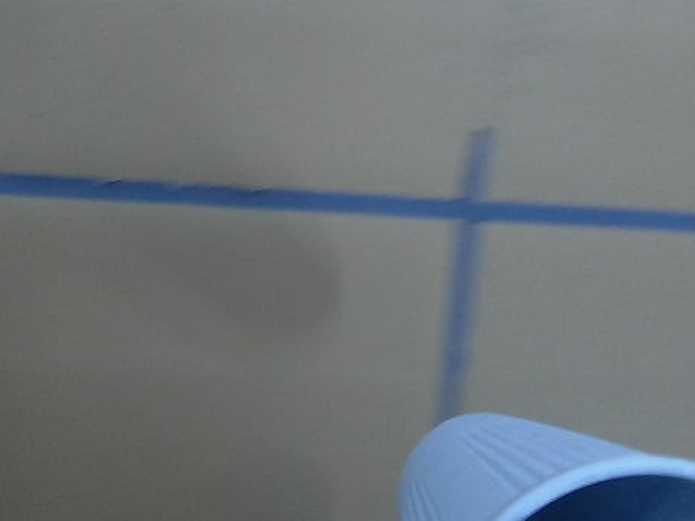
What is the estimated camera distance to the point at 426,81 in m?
0.319

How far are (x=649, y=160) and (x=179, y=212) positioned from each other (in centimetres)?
22.6

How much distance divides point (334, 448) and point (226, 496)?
0.054 meters

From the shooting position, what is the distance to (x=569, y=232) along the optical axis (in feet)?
1.090

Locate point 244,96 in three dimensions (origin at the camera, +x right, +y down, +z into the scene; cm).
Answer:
(-4.6, -7.4, 31.1)

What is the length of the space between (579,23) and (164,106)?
0.197m

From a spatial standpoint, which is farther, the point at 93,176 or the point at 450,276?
the point at 450,276

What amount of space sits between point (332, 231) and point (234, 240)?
45 mm

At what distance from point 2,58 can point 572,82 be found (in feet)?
0.843

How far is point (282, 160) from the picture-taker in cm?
31.5

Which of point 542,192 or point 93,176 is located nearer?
point 93,176

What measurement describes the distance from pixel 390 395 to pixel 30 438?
16.3 centimetres

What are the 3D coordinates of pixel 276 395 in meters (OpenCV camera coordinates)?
(-0.033, 0.062, 0.324)

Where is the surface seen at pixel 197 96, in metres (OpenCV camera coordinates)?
(-0.067, -0.073, 0.309)

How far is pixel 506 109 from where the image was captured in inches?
12.75

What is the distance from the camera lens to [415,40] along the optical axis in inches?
12.47

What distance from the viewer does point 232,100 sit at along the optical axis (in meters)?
0.311

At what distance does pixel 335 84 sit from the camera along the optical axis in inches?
12.39

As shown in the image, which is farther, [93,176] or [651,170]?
[651,170]

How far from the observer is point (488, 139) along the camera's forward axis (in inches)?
12.76

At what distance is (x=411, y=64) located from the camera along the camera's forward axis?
317 millimetres
